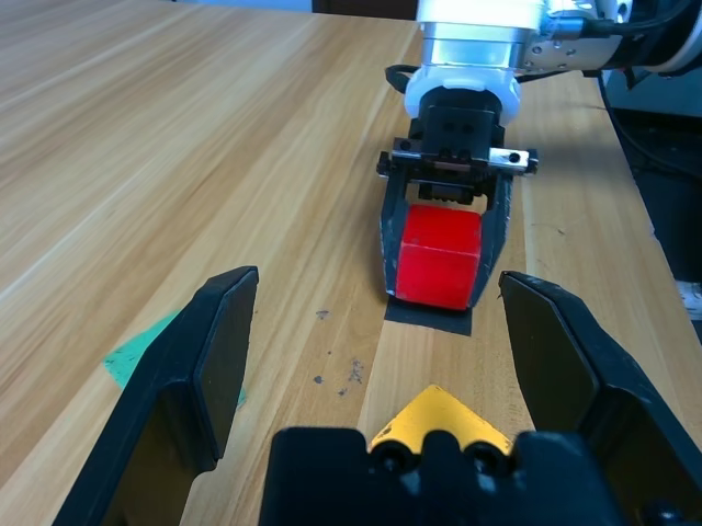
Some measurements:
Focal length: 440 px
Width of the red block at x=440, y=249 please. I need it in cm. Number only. 3.9
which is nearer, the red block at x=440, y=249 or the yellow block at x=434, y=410 yellow block
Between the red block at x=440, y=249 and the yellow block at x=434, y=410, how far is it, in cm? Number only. 9.0
